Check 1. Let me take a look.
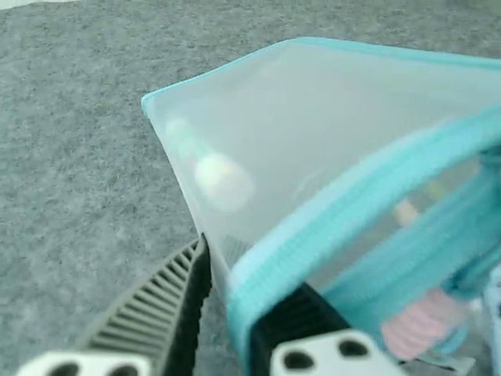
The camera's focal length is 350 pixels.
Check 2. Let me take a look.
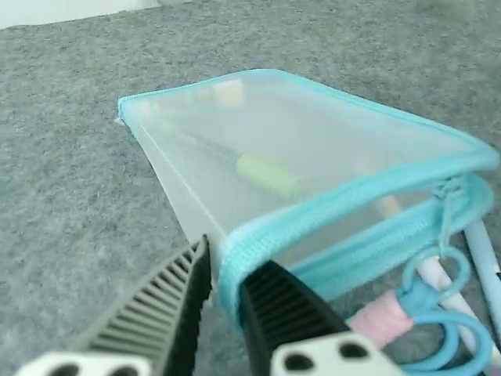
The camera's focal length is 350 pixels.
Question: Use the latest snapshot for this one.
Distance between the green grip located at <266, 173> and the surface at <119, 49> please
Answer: 9.0 inches

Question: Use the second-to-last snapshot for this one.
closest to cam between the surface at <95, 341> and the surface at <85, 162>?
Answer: The surface at <95, 341>

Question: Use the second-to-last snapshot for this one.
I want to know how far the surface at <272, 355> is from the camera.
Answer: 2.9 inches

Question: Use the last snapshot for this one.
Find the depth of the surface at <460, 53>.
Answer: 12.6 inches

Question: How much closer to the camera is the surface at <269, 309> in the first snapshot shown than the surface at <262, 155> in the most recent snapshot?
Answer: 4.8 inches

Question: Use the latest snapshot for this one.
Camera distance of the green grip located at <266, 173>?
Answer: 7.7 inches

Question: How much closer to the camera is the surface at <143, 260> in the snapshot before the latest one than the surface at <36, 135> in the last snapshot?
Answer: 2.1 inches

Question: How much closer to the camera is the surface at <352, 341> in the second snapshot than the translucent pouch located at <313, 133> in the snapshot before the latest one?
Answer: 5.9 inches

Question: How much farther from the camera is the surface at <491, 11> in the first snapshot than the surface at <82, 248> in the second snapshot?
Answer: 6.4 inches

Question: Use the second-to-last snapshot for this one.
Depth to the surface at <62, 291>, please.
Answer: 8.0 inches

